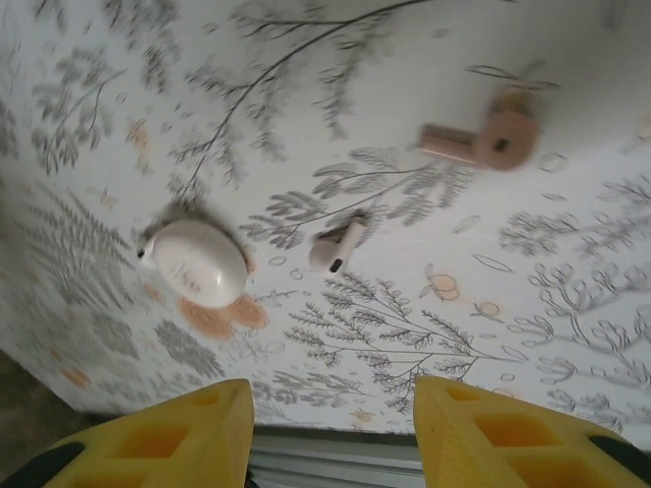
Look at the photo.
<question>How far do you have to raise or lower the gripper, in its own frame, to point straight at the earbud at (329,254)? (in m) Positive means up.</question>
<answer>+0.001</answer>
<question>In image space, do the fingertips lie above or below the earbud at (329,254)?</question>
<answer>below</answer>
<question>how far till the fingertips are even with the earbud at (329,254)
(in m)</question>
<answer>0.072</answer>
